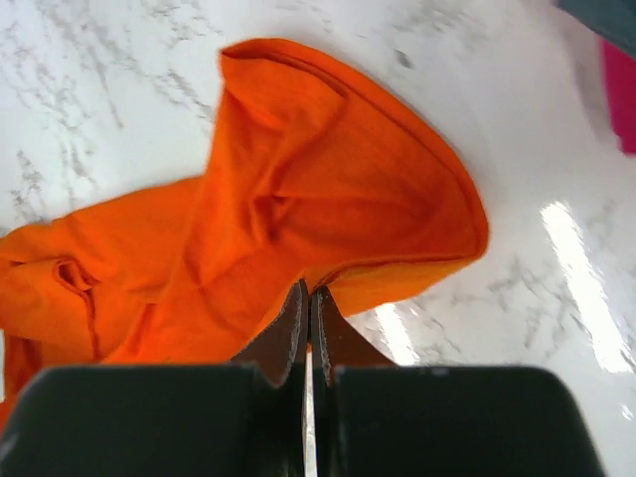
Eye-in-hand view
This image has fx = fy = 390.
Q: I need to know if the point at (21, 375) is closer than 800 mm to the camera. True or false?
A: True
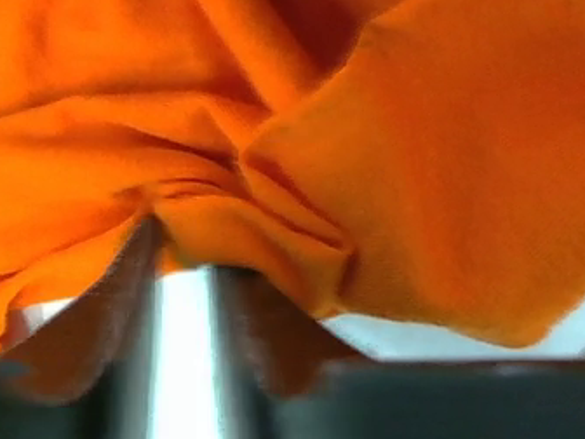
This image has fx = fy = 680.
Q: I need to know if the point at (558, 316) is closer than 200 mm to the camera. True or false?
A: True
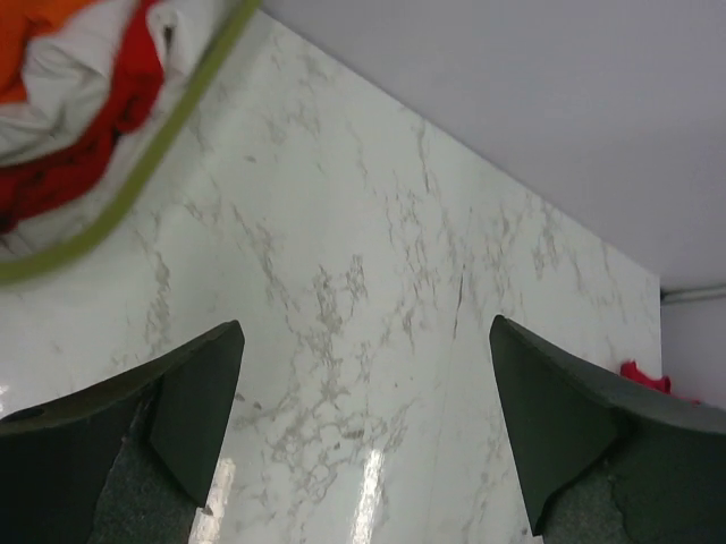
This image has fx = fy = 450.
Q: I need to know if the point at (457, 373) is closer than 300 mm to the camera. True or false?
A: False
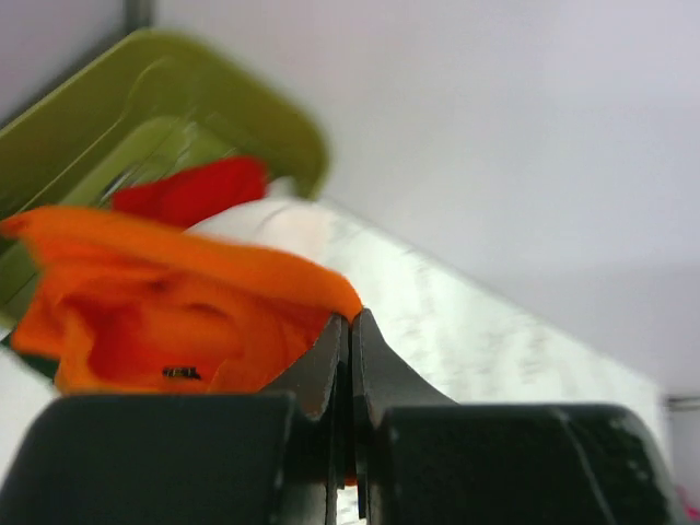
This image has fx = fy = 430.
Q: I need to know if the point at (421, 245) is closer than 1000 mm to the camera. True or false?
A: True
